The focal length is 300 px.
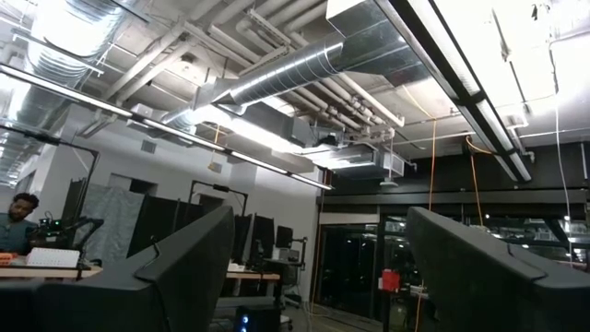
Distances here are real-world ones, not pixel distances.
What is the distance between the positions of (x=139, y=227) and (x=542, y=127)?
6.094 m

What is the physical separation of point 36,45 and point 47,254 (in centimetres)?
225.5

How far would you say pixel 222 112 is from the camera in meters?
3.640

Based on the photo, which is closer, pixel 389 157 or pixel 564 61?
pixel 564 61

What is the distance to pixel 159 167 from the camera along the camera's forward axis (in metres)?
5.363

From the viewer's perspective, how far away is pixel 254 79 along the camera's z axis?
2.917 meters

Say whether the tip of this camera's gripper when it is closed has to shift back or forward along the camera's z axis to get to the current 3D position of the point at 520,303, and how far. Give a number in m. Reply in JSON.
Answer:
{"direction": "back", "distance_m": 0.050}

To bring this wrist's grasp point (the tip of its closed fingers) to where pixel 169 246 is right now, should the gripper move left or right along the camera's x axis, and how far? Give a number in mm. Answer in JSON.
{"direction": "left", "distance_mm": 41}

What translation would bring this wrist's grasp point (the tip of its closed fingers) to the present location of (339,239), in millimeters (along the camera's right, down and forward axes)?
(805, 1325, 5578)

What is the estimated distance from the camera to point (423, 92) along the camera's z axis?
3352mm

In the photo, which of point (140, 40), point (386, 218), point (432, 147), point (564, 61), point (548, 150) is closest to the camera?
point (564, 61)

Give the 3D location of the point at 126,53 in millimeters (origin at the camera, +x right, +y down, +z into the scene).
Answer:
(-1986, -1340, 3446)

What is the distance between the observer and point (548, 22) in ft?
7.191

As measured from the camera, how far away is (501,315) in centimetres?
6.4

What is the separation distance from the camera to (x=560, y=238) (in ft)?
11.890

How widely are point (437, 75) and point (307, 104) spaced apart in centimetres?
231.3

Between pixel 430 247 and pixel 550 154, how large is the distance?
16.278 feet

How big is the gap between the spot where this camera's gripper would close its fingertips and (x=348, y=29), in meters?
2.072

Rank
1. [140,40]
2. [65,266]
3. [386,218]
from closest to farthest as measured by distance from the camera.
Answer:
[65,266], [140,40], [386,218]

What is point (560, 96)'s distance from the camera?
9.916 feet

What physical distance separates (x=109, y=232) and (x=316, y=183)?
12.493ft

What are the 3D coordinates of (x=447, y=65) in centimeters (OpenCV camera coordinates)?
(86.4, -59.5, 169.7)

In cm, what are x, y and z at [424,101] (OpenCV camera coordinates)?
(151.9, -79.6, 353.6)

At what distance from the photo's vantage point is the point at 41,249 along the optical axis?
226.6 cm

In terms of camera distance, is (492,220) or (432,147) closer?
(492,220)

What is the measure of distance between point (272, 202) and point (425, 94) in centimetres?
338.4
